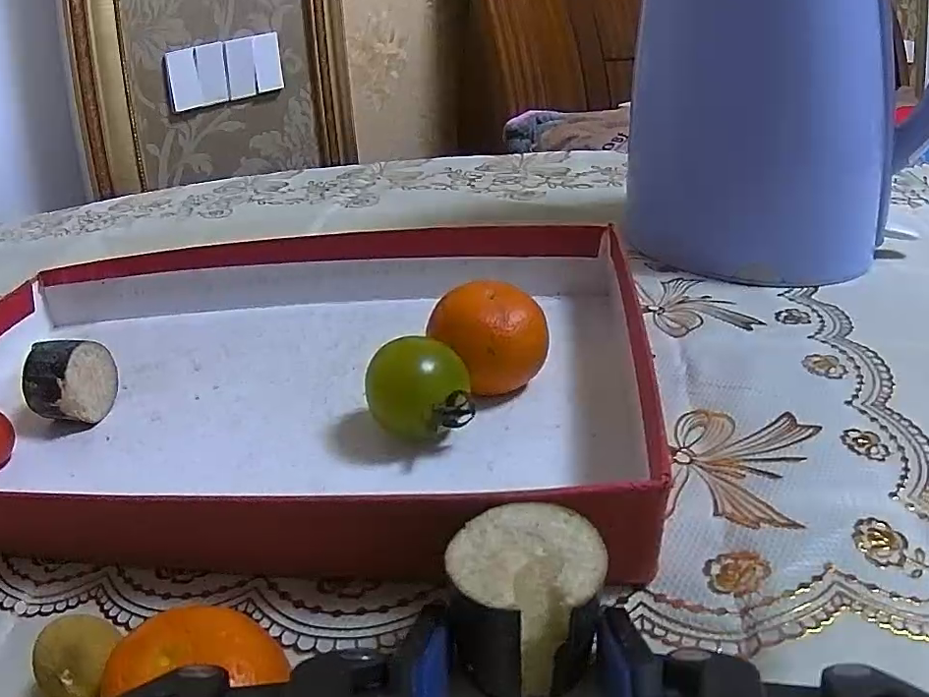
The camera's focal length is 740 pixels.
Q1. In comparison with the green tomato at x=417, y=381, is the blue kettle positioned left or right in the photo?
A1. Right.

Q2. With the blue kettle as the goal, is the required motion of the orange at x=493, y=323 to the left or to the right in the image?
A2. Right.

Q3. In this gripper camera view, is the green tomato at x=417, y=381 narrow enough to fit between fingers that open to 2.1 centimeters? Return a boolean.
A3. False

Q4. The blue kettle doesn't move. Which direction in the frame, up or down, does the orange at x=493, y=323 have to travel to reach it?
A4. Up.

Q5. is the blue kettle down or up from the green tomato at x=417, y=381 in the frame
A5. Up.

